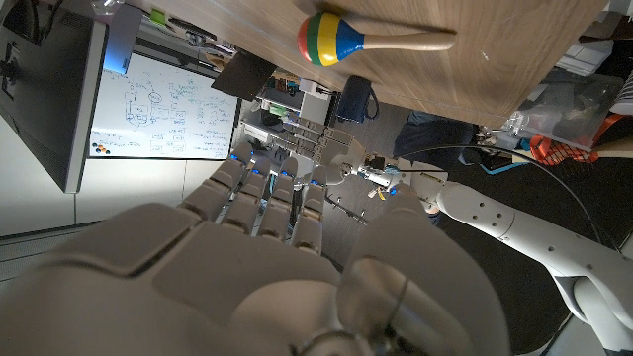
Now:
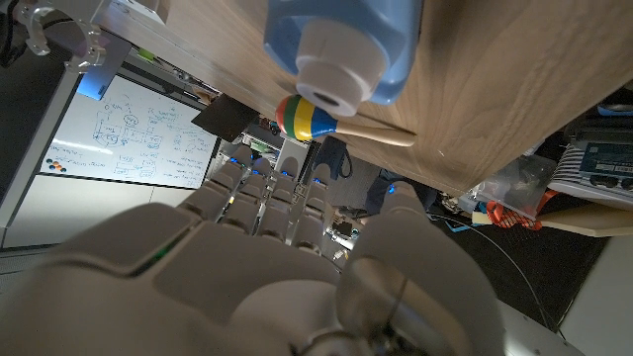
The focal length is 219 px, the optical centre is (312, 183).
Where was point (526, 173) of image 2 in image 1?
[583, 98]
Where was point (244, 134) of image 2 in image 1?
[262, 99]
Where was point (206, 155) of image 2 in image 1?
[228, 125]
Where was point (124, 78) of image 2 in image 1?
[141, 55]
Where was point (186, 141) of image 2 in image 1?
[208, 113]
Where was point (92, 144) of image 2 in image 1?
[126, 126]
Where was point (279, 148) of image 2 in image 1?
[298, 108]
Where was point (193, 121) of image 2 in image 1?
[212, 86]
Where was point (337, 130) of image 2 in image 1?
[365, 45]
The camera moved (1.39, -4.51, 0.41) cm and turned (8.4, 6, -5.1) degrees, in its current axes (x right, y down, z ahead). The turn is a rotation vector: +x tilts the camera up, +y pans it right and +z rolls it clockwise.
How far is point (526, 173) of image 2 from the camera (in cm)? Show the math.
Match in image 1: (583, 98)
Lens distortion: small, but non-square pixels can throw off triangulation
Estimated depth ≈ 116.3 cm
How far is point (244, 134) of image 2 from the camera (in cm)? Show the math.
Match in image 1: (262, 99)
Lens distortion: small
Corrected for the turn = (262, 99) rotated by (-8.4, -6, 5.1) degrees = (246, 127)
Disparity in y = 127 - 134 = -7 px, too small to triangulate
Estimated depth ≈ 233.8 cm
